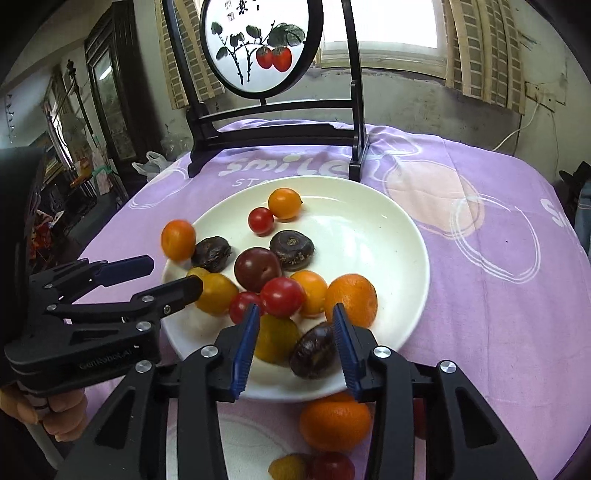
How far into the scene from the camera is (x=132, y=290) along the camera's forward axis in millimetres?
240

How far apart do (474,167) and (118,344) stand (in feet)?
1.578

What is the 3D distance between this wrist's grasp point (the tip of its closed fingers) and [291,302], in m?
0.014

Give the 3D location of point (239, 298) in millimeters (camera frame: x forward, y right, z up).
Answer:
(172, -45, -36)

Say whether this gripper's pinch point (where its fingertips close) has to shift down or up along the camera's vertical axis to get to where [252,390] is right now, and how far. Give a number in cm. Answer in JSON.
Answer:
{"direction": "down", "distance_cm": 5.3}

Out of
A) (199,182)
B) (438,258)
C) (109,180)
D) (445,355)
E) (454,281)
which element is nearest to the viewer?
(445,355)

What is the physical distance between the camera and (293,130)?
375mm

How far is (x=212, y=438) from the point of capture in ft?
0.138

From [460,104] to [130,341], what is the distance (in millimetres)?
1090

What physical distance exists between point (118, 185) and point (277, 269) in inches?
75.90

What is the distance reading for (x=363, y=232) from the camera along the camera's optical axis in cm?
23.6

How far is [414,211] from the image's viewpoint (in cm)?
25.6

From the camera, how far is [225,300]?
0.181 meters

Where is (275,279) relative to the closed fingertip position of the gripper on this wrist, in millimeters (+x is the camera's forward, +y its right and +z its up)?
(21, -15, 18)

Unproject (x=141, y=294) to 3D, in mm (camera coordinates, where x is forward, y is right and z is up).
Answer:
(102, -84, -23)

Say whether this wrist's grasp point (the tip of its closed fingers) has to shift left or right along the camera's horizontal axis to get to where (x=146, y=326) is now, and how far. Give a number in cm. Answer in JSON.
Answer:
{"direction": "left", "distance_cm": 6.8}

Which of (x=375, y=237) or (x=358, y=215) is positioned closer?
(x=375, y=237)

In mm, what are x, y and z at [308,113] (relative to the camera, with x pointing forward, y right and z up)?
(924, 54, 644)

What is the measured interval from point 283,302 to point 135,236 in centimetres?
32.2

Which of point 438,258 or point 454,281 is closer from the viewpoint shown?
point 454,281

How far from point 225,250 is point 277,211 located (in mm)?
75

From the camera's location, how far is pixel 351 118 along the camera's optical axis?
0.863 metres

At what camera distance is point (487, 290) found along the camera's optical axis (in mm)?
165

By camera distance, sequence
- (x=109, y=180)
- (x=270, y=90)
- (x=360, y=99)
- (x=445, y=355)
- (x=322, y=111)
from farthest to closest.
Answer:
(x=109, y=180) > (x=322, y=111) > (x=270, y=90) > (x=360, y=99) > (x=445, y=355)

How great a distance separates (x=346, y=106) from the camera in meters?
0.302

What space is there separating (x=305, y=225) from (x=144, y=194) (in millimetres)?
378
